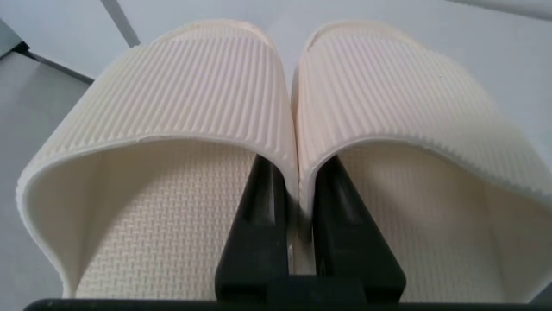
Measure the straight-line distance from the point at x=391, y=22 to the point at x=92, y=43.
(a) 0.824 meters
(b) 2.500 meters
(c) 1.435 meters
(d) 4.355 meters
a
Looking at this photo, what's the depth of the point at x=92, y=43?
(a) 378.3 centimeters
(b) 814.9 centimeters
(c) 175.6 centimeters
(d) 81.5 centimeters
d
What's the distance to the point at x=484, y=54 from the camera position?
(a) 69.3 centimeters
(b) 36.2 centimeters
b
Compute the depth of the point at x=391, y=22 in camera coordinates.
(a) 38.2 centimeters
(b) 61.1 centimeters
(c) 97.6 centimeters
a
